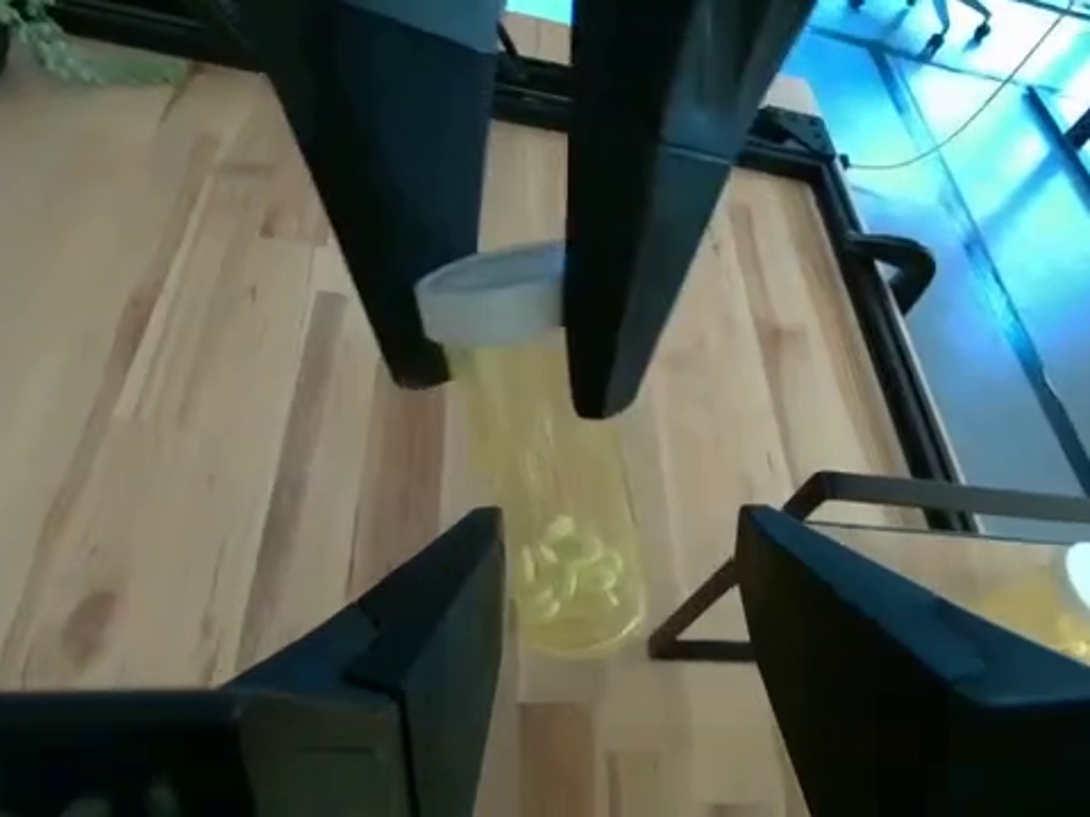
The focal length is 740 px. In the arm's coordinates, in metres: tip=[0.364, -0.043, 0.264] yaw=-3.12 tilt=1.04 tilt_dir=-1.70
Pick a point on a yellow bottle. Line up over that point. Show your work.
Yellow bottle: at (546, 486)
Spot straight below the gripper: (615, 563)
Offset right in the image ≈ -0.014 m
Offset up in the image ≈ 0.005 m
Image right, in the arm's axes = (cos(yaw), sin(yaw)) = (cos(-3.12), sin(-3.12)) = (-1.000, -0.022)
Image up, in the arm's axes = (-sin(yaw), cos(yaw)) = (0.022, -1.000)
Move = offset right × image right + offset up × image up = -0.014 × (-1.000, -0.022) + 0.005 × (0.022, -1.000) = (0.014, -0.005) m
New position = tip + move = (0.364, -0.043) + (0.014, -0.005) = (0.378, -0.048) m
Length of the move = √(0.014² + (-0.005)²) = 0.015 m
Lined up to begin with (within 0.02 m)? 0.015 < 0.02, so yes
